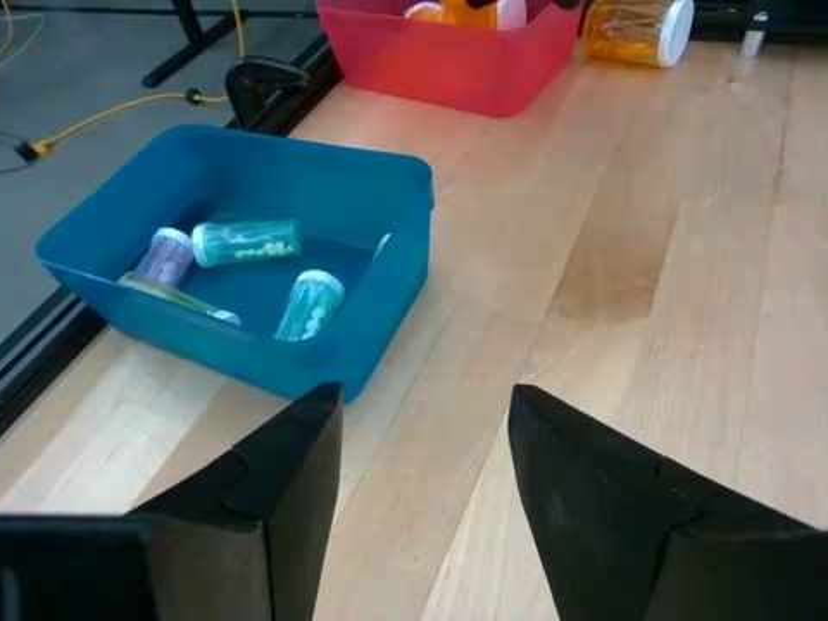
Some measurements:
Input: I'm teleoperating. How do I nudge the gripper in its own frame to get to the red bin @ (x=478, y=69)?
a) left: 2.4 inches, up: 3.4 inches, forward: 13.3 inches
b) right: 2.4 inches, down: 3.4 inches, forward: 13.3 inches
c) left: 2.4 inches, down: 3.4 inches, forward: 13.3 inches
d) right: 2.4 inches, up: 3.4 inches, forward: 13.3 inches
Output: d)
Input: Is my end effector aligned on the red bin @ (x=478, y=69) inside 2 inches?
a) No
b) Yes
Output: a)
